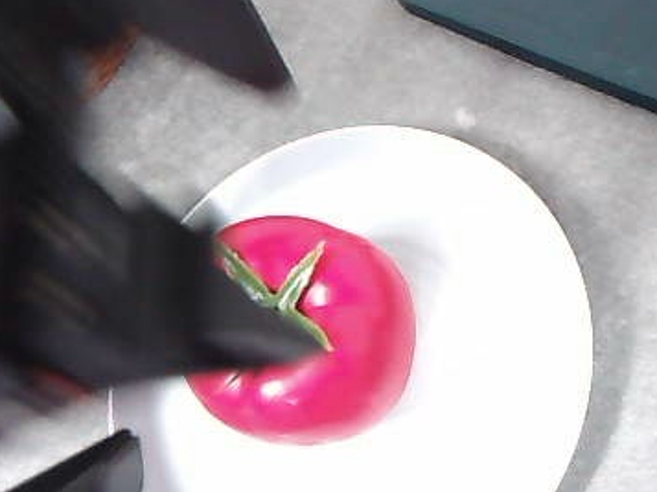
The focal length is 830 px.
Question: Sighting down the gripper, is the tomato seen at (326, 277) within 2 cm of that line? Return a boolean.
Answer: False

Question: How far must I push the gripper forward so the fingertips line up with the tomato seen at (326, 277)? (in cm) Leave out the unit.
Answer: 13.7

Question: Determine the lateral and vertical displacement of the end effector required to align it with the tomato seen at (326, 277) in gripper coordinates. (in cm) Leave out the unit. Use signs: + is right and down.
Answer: [-3.8, 2.9]

